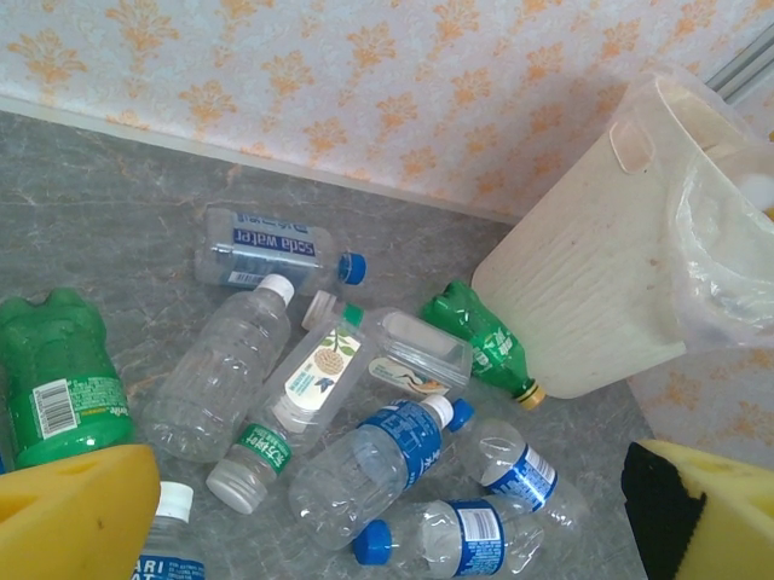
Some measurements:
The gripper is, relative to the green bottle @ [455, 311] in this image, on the left.
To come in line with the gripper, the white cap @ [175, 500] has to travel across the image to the right.
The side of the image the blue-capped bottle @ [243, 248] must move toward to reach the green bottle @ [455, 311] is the right.
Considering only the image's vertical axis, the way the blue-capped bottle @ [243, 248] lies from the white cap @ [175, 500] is up.
